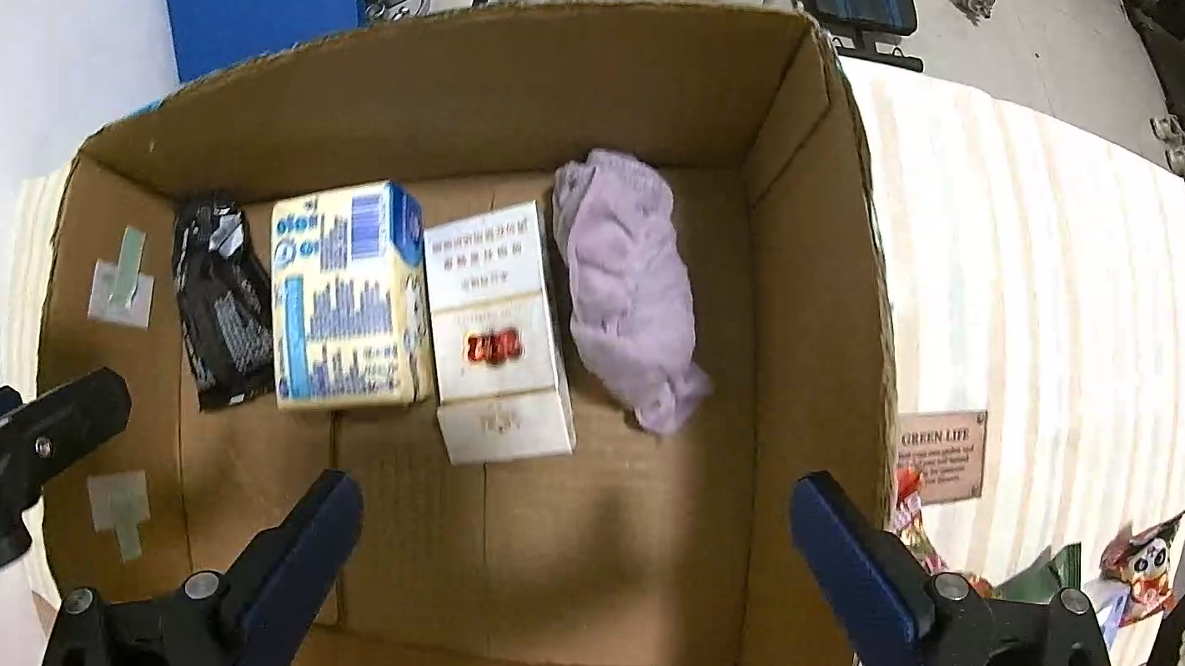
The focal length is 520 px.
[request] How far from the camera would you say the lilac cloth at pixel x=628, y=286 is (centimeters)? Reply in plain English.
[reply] The lilac cloth at pixel x=628, y=286 appears at a camera distance of 17.8 cm.
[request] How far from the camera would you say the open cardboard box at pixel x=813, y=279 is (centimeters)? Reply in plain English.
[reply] The open cardboard box at pixel x=813, y=279 appears at a camera distance of 15.4 cm.
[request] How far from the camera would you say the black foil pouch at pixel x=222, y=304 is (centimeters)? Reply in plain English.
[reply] The black foil pouch at pixel x=222, y=304 appears at a camera distance of 21.3 cm.
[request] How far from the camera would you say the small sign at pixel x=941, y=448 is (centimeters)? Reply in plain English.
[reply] The small sign at pixel x=941, y=448 appears at a camera distance of 21.1 cm.
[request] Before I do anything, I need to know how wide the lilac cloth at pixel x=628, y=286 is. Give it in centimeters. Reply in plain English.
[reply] In reality, the lilac cloth at pixel x=628, y=286 is 4.4 cm wide.
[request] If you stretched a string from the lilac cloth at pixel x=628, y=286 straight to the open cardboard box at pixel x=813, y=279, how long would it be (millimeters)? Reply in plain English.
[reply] From the lilac cloth at pixel x=628, y=286 to the open cardboard box at pixel x=813, y=279 it is 64 mm.
